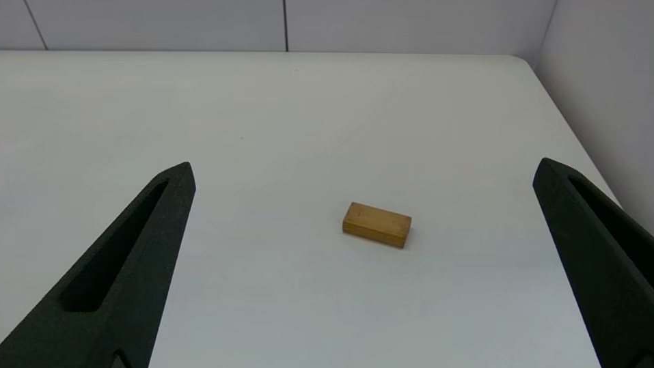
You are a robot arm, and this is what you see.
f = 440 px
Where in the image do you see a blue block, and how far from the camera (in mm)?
I can't answer that: there isn't a blue block in the photo.

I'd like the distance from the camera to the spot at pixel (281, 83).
About 601 mm.

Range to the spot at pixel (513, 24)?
About 630 mm.

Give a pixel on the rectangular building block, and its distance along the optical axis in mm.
(376, 224), 371 mm

